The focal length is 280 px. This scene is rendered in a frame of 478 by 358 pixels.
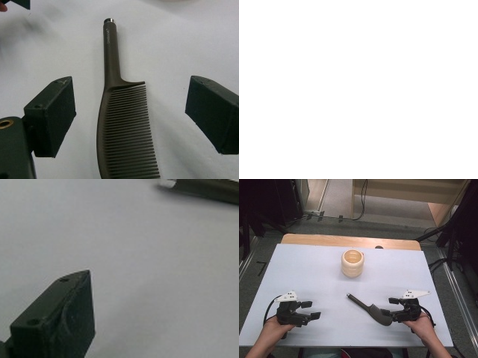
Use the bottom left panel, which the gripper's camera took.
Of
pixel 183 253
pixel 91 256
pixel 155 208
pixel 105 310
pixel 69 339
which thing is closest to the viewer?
pixel 69 339

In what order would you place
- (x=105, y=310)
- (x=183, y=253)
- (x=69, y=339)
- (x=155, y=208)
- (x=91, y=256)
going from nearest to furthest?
(x=69, y=339) < (x=105, y=310) < (x=91, y=256) < (x=183, y=253) < (x=155, y=208)

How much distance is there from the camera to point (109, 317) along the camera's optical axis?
0.155 meters

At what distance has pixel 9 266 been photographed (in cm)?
15.9

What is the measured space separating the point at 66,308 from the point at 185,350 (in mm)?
98

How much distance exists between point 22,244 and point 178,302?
0.318ft

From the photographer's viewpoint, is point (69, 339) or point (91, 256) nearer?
point (69, 339)

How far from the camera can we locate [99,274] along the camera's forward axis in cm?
17.0

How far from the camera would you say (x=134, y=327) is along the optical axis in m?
0.155

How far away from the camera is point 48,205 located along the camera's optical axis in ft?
0.633

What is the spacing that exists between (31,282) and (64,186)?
8.3 cm

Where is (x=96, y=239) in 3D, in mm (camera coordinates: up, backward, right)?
(18, -186, -14)

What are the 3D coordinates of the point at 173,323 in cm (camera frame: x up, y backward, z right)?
(-3.3, -16.2, 3.2)

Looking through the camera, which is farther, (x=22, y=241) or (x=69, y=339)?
(x=22, y=241)

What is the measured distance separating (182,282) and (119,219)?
0.206 feet

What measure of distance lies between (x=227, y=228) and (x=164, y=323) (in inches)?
4.64

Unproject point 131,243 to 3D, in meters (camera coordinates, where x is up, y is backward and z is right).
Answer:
(0.017, -0.192, 0.009)

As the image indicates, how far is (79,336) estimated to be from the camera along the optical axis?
3.33 inches

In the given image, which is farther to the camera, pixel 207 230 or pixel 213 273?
pixel 207 230

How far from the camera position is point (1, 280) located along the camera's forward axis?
0.152m

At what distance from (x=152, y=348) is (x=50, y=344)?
3.70 inches

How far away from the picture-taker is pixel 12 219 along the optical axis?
178mm

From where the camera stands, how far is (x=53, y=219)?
0.186m
